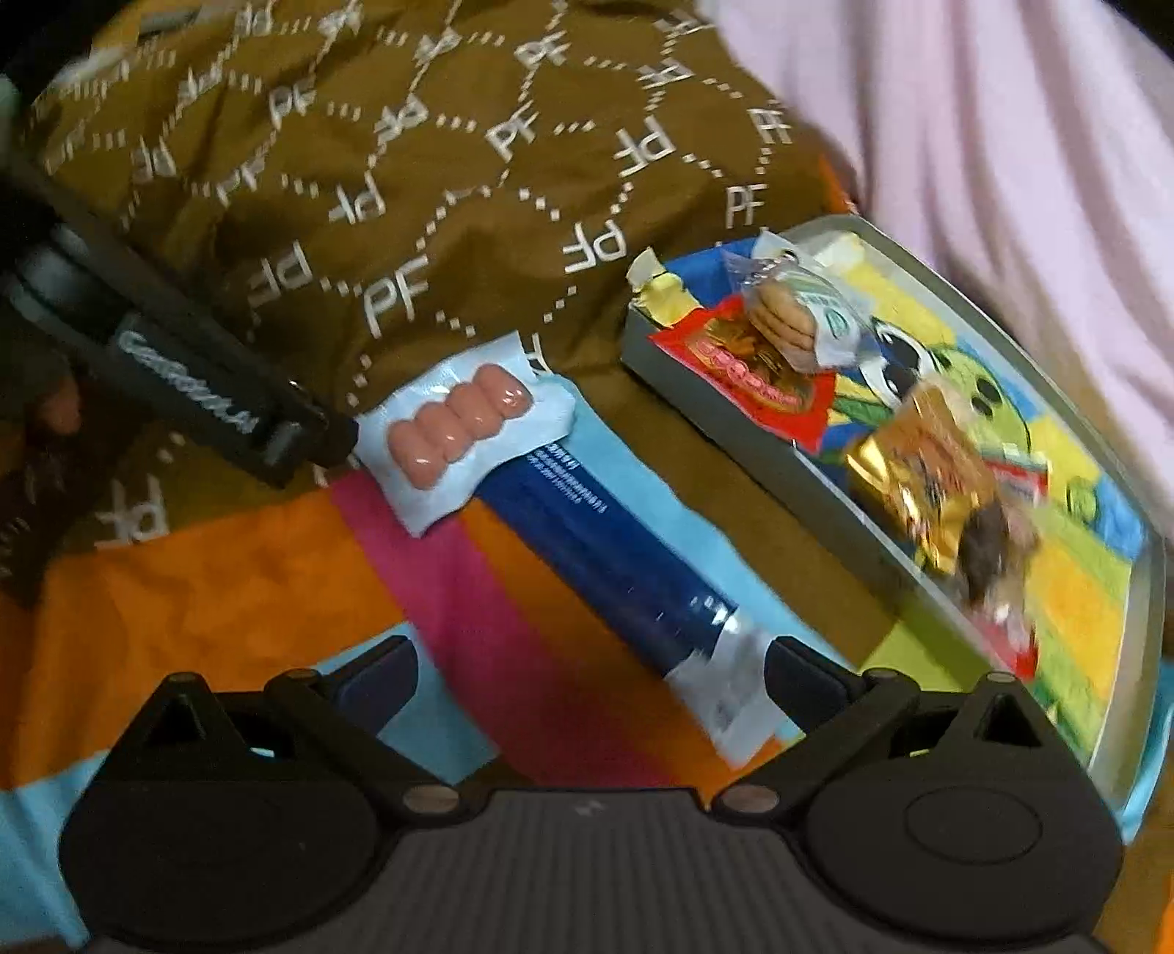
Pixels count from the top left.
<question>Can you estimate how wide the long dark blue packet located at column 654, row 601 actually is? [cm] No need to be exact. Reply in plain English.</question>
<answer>The width of the long dark blue packet located at column 654, row 601 is 4 cm.</answer>
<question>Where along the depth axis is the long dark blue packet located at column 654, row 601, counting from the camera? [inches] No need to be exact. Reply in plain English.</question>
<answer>The distance from the camera to the long dark blue packet located at column 654, row 601 is 7 in.</answer>
